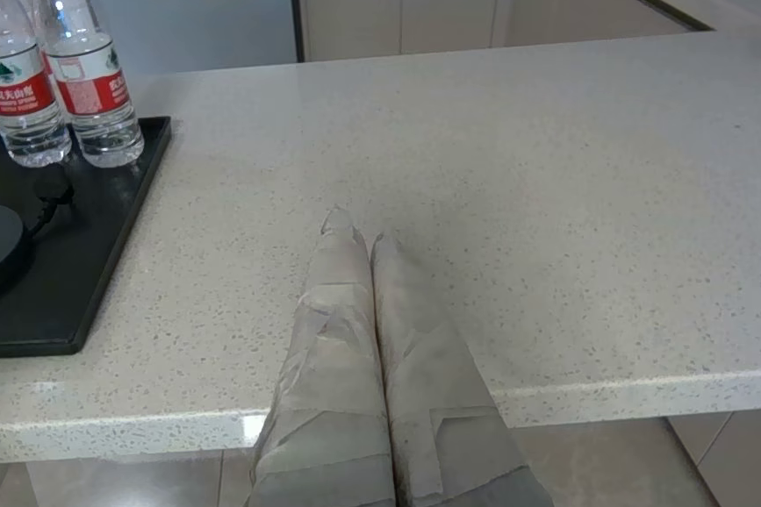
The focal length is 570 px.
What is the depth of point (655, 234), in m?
0.454
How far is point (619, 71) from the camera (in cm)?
68.8
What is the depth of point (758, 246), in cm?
43.5
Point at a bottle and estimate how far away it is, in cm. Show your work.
Position in the image: (76, 43)
Endpoints: (55, 78), (116, 55)
Size in the image = sqrt((116 - 55)^2 + (78 - 55)^2) = 65 px
Physical size: about 6.2 cm
Distance = focal length * physical size / size in the image = 570 * 6.2 / 65 = 54.4 cm
